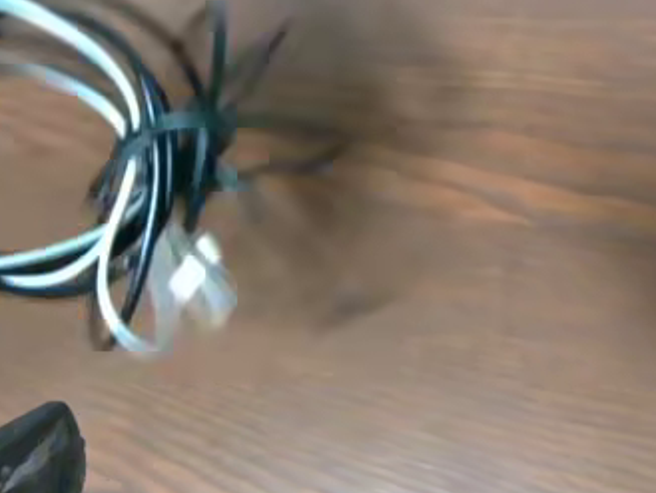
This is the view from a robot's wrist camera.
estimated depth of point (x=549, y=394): 28.4cm.
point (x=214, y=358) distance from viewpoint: 36.2cm.
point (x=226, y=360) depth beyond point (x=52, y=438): 26.3cm.
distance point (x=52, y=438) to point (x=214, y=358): 26.9cm.
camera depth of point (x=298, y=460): 32.1cm.
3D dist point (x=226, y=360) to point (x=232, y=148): 13.4cm.
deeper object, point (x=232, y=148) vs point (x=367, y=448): Point (x=232, y=148).
